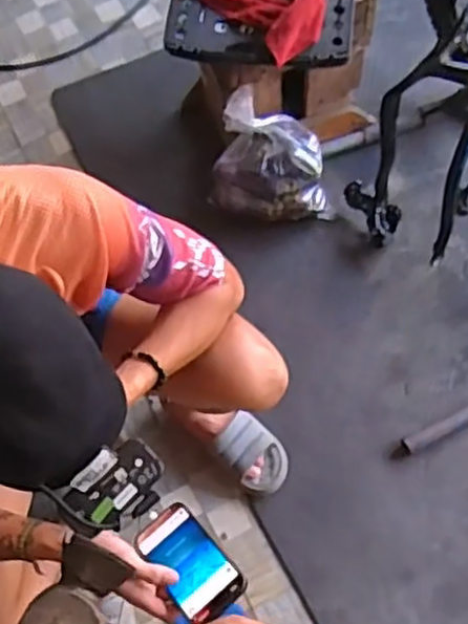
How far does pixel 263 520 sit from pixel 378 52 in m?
1.205

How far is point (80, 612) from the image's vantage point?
370 millimetres

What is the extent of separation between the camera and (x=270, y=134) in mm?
1525

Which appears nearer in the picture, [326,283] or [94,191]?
[94,191]

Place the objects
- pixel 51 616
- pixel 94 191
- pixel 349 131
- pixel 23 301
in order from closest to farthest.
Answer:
pixel 51 616 < pixel 23 301 < pixel 94 191 < pixel 349 131

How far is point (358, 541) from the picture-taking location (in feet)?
4.352

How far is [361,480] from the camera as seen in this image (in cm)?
137.4

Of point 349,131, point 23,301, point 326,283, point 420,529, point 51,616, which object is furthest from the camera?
point 349,131

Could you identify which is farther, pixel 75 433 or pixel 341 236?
pixel 341 236

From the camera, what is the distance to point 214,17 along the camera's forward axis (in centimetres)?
132.2

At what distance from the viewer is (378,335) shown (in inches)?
59.66

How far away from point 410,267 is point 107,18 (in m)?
0.983

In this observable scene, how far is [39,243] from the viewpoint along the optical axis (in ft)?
2.667

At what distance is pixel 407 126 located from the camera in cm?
175.1

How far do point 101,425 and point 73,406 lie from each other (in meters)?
0.064

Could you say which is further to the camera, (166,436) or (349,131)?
(349,131)

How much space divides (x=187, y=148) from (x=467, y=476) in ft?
3.036

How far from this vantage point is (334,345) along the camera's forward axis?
147.7 cm

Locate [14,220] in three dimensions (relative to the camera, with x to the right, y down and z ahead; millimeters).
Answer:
(-229, -94, 793)

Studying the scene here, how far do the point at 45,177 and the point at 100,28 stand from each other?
1215 mm

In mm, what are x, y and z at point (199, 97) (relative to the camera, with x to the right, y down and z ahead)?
(-76, -481, 1717)

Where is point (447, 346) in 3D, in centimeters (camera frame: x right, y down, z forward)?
(43.0, 7.0, 149.0)

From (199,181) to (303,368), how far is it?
0.504m
